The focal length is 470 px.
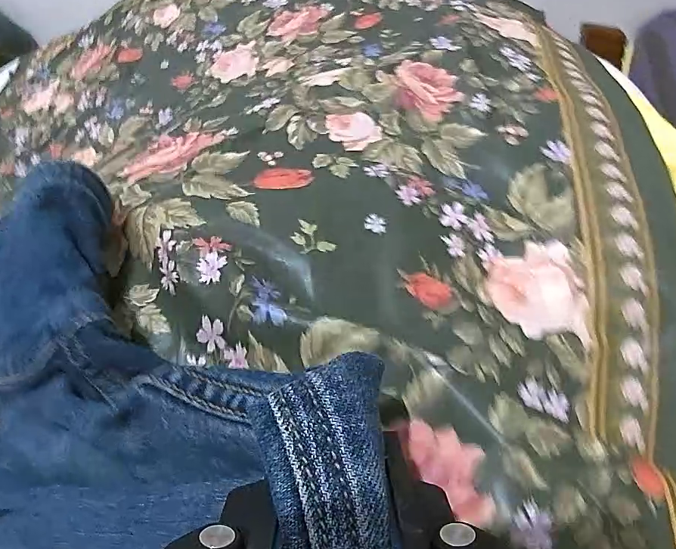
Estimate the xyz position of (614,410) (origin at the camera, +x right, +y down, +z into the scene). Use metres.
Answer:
(0.124, 0.058, 0.175)

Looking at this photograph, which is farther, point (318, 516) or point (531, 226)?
point (531, 226)

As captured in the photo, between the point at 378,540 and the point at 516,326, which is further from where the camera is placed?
the point at 516,326

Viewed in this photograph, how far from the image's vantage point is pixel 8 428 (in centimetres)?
16.4

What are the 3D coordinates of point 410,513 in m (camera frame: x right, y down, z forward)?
(0.015, 0.047, 0.083)

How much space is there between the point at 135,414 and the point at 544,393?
0.533 feet

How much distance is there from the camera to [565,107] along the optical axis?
27.3cm

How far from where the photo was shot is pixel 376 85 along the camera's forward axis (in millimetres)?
290

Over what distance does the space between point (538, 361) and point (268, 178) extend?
151mm

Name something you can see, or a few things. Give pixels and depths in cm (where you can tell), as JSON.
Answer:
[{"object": "floral bedspread", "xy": [367, 190], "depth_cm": 22.8}, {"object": "denim jacket", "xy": [49, 435]}]

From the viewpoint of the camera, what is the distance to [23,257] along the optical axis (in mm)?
170

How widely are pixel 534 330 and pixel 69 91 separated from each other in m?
0.531

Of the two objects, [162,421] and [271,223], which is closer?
[162,421]

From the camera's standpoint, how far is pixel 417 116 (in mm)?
282

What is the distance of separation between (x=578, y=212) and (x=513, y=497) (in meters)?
0.165

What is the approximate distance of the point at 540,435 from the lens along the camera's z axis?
0.437 feet

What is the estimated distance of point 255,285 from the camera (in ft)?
0.571

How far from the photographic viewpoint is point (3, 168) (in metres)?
0.409
